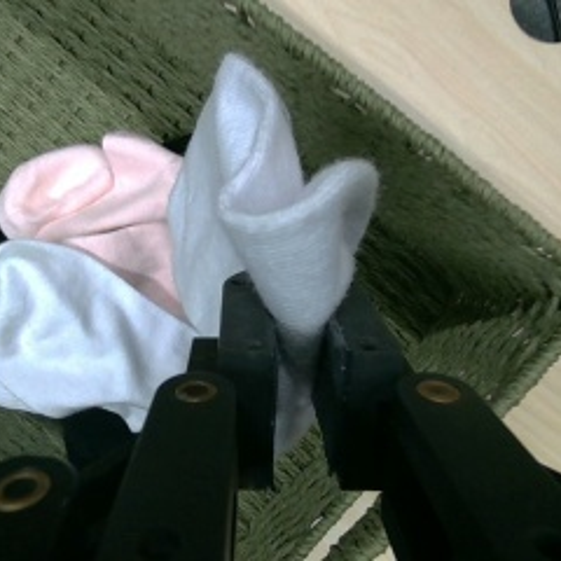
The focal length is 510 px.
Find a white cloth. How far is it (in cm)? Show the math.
Pixel: (80, 344)
Edge pixels: (65, 414), (96, 261)
Apparent size = √((96 - 65)² + (414 - 261)²) = 156 px
Actual size ≈ 7.6 cm
Distance from the camera = focal length · actual size / apparent size = 510 · 7.6 / 156 = 24.8 cm
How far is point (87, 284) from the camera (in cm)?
24.6
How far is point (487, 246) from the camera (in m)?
0.204
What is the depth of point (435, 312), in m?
0.287
